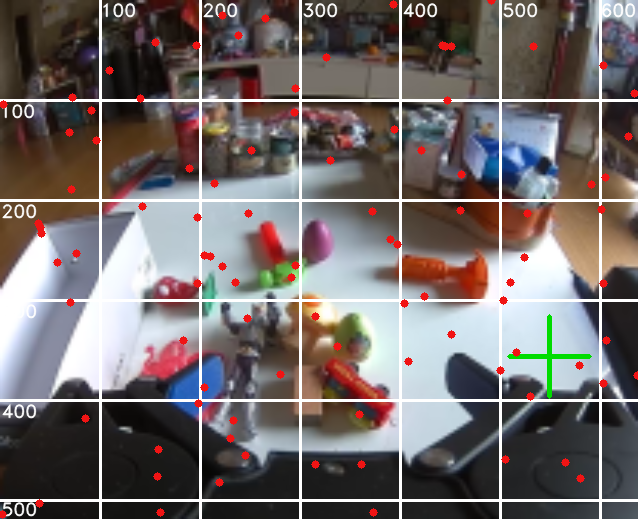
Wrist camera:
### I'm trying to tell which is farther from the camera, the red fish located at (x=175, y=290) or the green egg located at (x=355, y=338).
The red fish lies farther out.

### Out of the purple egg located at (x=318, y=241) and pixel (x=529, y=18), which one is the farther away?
I'd go with pixel (x=529, y=18).

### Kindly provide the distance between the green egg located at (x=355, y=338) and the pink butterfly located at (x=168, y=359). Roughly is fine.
Just about 23 cm.

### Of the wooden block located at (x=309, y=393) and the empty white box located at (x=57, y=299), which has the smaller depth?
The wooden block, I think.

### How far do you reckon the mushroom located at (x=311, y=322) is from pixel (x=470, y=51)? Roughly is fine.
Straight line: 241 cm.

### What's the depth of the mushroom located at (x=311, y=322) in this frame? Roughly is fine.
That's 38 cm.

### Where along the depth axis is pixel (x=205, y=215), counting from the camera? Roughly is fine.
64 cm or so.

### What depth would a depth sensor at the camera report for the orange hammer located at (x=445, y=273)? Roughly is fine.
The depth is 48 cm.

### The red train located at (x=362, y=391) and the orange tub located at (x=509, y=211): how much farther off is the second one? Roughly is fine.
The orange tub located at (x=509, y=211) is farther by 17 cm.

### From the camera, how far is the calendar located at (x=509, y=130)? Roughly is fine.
Estimated at 60 cm.

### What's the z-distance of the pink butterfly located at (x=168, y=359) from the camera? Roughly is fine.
I'd estimate 38 cm.

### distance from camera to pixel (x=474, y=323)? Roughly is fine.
Roughly 44 cm from the viewpoint.

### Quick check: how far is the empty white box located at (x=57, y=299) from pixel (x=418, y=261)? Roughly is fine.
Roughly 60 cm.

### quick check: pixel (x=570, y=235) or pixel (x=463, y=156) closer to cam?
Going with pixel (x=463, y=156).

